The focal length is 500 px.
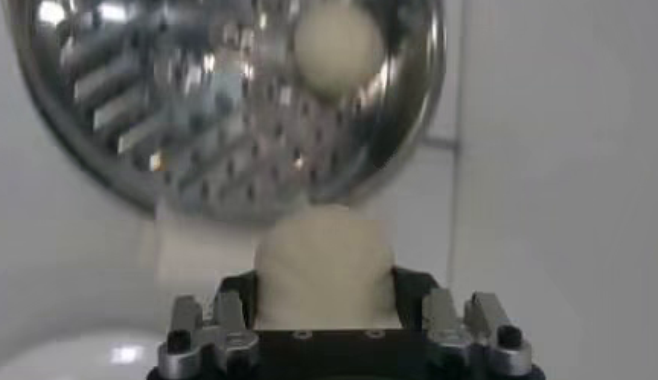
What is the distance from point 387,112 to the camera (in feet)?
1.31

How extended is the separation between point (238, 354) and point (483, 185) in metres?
0.51

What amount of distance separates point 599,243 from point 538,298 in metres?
0.08

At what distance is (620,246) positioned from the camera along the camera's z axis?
45.5 cm

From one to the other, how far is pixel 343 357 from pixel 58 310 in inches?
14.88

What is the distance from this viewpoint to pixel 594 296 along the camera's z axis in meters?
0.47

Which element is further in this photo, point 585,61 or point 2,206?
point 585,61

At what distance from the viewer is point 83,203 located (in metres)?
0.45

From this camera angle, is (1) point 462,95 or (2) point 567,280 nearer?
(2) point 567,280

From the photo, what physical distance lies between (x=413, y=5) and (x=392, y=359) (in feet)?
1.05

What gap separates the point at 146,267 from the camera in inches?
18.71

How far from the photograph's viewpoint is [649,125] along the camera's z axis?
453mm

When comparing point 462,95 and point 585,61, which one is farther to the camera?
point 462,95

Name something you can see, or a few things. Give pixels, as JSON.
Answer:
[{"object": "baozi", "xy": [335, 45]}]

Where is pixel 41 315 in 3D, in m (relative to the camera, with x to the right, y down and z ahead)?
(-0.253, 0.110, 0.432)

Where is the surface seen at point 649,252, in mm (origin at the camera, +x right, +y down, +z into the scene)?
(268, 52, 433)

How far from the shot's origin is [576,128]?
0.51 m

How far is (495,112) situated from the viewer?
607 mm
